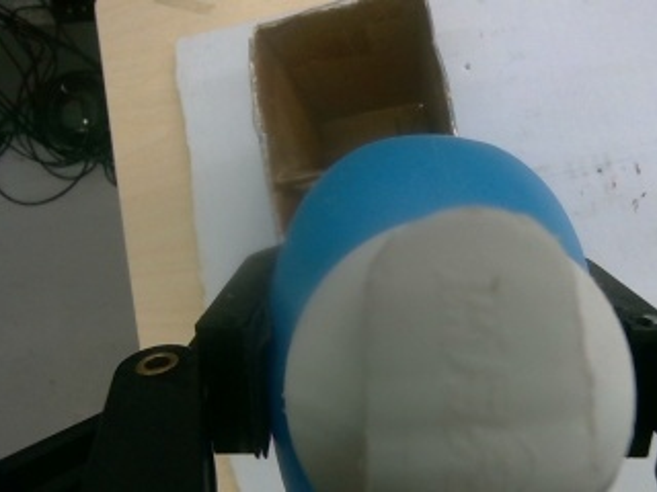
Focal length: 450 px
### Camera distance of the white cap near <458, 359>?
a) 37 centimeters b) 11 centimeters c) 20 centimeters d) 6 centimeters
d)

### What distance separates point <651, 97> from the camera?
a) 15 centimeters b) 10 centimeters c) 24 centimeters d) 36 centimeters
d)

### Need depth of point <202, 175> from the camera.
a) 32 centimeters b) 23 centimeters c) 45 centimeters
c)

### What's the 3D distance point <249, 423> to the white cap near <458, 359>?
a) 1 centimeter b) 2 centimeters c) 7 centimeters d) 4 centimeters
d)

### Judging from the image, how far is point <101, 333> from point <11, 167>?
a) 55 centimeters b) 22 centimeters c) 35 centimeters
a)

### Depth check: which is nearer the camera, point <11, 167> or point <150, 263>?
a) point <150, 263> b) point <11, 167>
a)

